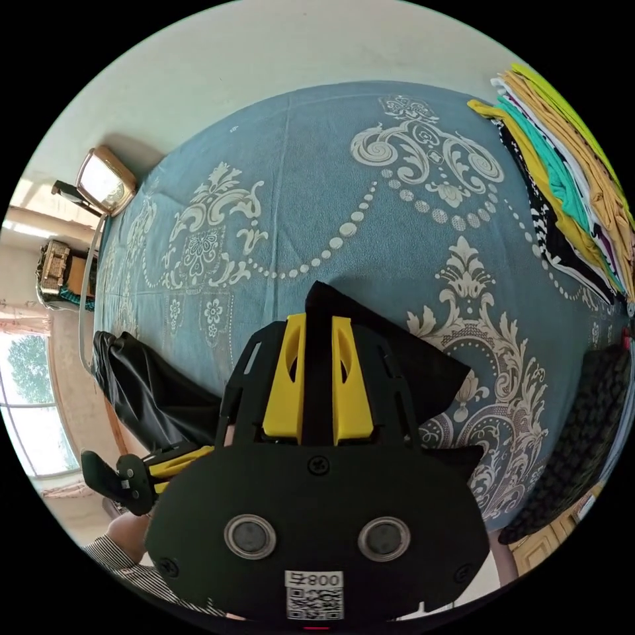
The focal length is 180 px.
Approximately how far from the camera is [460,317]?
20.3cm

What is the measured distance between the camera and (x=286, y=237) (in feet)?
0.91

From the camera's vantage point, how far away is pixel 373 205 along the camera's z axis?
0.788ft

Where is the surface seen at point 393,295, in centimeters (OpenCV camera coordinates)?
(9.7, -3.7, 22.9)

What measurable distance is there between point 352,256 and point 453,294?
14.7 centimetres

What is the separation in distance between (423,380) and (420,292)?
115 mm

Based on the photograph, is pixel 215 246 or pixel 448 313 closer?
pixel 448 313

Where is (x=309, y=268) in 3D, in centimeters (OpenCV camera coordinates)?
(-1.6, -8.0, 26.3)

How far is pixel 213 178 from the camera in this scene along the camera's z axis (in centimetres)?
34.4

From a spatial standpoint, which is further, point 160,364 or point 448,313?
point 160,364

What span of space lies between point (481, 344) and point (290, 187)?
1.300 ft

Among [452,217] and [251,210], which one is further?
[251,210]

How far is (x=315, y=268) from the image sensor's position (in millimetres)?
261

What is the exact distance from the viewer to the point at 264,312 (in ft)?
0.92

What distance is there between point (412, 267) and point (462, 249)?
0.09m

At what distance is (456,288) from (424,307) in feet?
0.18

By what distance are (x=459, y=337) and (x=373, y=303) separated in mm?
126

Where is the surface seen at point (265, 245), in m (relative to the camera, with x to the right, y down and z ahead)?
(-0.091, -0.131, 0.288)

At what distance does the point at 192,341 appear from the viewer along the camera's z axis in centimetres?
32.8

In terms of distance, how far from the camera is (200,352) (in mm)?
319

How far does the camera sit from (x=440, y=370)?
0.21m
